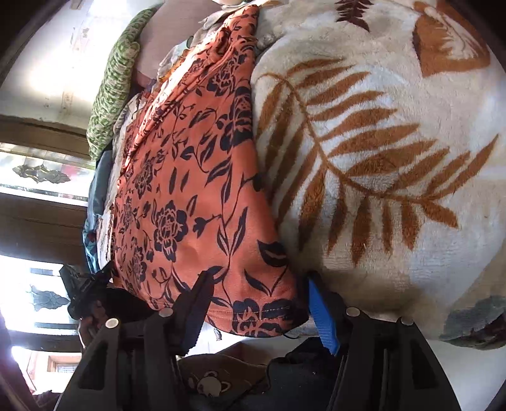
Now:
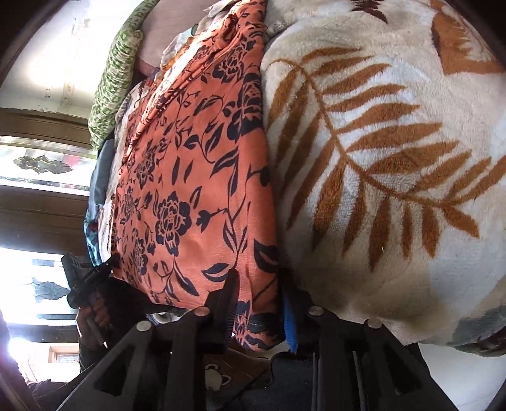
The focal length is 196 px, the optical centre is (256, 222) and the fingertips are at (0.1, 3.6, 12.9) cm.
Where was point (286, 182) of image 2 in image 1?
[273, 188]
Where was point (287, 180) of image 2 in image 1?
[275, 187]
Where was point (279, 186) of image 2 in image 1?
[267, 192]
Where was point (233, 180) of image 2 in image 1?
[226, 188]
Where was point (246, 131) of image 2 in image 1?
[237, 142]
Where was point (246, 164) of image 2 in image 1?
[239, 173]
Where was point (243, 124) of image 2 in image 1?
[235, 135]
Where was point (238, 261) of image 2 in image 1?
[230, 263]
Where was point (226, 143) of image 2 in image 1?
[219, 154]
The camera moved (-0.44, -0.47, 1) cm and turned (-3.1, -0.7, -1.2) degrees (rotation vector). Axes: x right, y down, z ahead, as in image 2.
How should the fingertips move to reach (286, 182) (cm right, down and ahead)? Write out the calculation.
Same point in image 1: (273, 188)
Lens distortion: small
With the camera's turn undone = (273, 188) rotated by (3.1, 0.7, 1.2) degrees = (276, 177)
Shift in x = 276 − 286 = -10 px
Pixels from centre = 276 − 256 = 20 px
Depth = (focal length × move right − pixels from centre × move ahead) / shift = (196 × (-0.44) − 20 × 1) / (-10) = (-86.24 − 20) / (-10) = -106.24 / (-10) = 10.6 cm
Right of the camera = (x − centre x) × depth / focal length = (286 − 256) × 10.6 / 196 = 1.6 cm
Down from the camera = (y − centre y) × depth / focal length = (182 − 222) × 10.6 / 196 = -2.2 cm
From the fingertips = (right, down, depth) − fingertips = (1.6, -2.2, 10.6) − (0.1, 3.6, 12.9) = (1.5, -5.8, -2.3) cm
Would the fingertips close on that exact spot? no
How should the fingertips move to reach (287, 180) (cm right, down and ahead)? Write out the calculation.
Same point in image 1: (275, 187)
Lens distortion: small
With the camera's turn undone = (275, 187) rotated by (3.1, 0.7, 1.2) degrees = (278, 176)
Shift in x = 278 − 287 = -9 px, too small to triangulate
Estimated depth ≈ 11.5 cm
Right of the camera = (x − centre x) × depth / focal length = (287 − 256) × 11.5 / 196 = 1.8 cm
Down from the camera = (y − centre y) × depth / focal length = (180 − 222) × 11.5 / 196 = -2.5 cm
From the fingertips = (right, down, depth) − fingertips = (1.8, -2.5, 11.5) − (0.1, 3.6, 12.9) = (1.7, -6.1, -1.4) cm
Would the fingertips close on that exact spot? no
